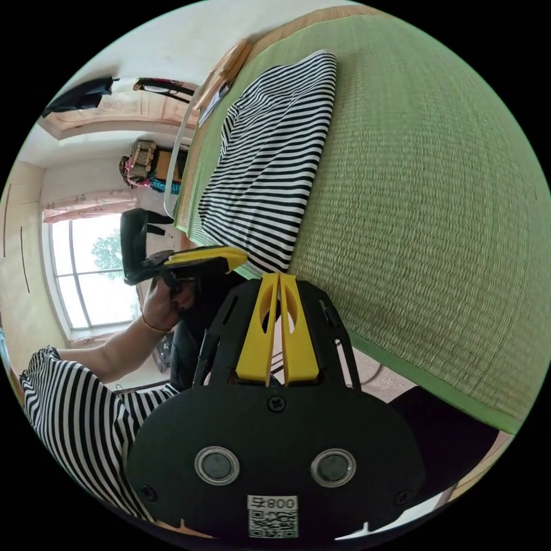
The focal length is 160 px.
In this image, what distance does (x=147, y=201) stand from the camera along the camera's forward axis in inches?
77.83

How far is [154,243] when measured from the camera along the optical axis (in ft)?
7.854

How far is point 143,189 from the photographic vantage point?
182.0 centimetres
